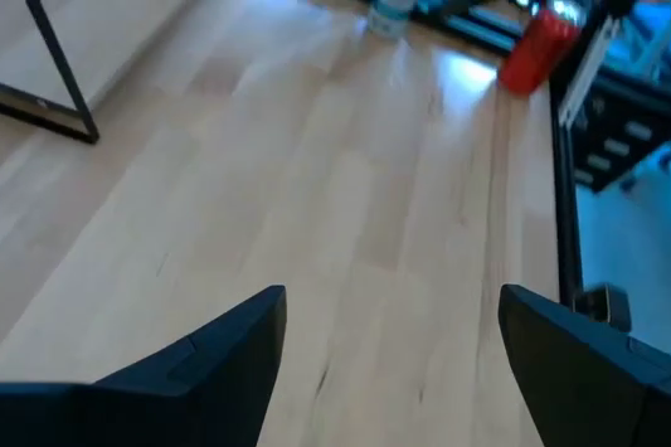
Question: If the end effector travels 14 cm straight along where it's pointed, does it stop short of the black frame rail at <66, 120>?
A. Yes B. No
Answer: A

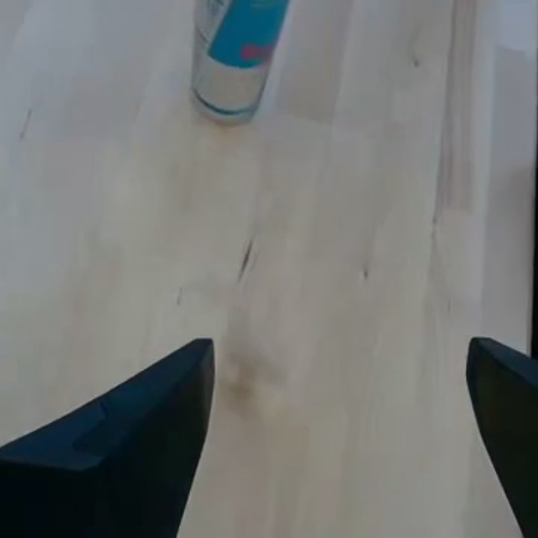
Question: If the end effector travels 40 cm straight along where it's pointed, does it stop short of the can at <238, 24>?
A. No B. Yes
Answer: A

